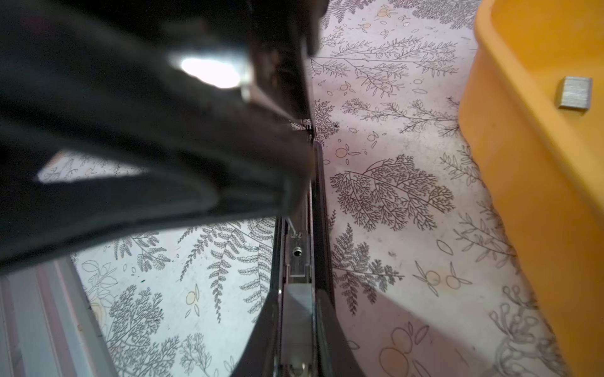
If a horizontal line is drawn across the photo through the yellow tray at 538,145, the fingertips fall below it.
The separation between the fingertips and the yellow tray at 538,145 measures 10.9 cm.
